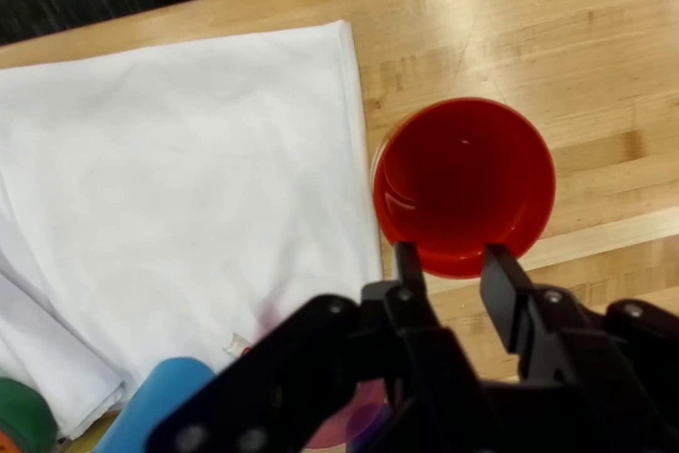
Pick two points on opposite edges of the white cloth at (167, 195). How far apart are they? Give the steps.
Physical span ~ 26.3 cm
Opposite edges: (147, 47), (190, 355)
Span in the image = sqrt((190 - 147)**2 + (355 - 47)**2) = 311 px
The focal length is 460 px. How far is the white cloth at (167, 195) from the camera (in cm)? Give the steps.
Distance = focal length * physical span / span in the image = 460 * 26.3 / 311 = 38.9 cm
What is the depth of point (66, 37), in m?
0.355
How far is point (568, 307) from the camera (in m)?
0.123
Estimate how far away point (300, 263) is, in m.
0.406
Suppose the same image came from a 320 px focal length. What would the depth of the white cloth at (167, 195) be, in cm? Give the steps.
Distance = focal length * physical span / span in the image = 320 * 26.3 / 311 = 27.1 cm
